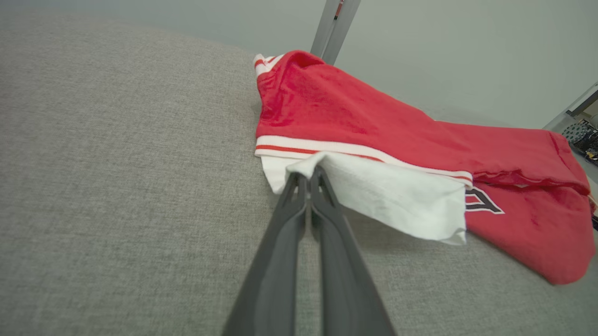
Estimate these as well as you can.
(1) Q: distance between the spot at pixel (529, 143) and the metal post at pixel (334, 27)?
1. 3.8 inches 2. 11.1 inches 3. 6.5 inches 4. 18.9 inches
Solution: 4
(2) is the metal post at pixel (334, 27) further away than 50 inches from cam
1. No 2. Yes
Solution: 1
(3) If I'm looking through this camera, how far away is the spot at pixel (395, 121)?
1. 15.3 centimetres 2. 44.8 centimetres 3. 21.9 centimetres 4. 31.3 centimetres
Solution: 3
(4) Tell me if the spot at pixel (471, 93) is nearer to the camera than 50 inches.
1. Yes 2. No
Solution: 1
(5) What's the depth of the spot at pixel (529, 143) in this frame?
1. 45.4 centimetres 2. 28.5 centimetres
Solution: 2
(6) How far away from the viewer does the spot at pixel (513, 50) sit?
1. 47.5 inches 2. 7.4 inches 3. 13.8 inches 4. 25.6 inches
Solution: 4
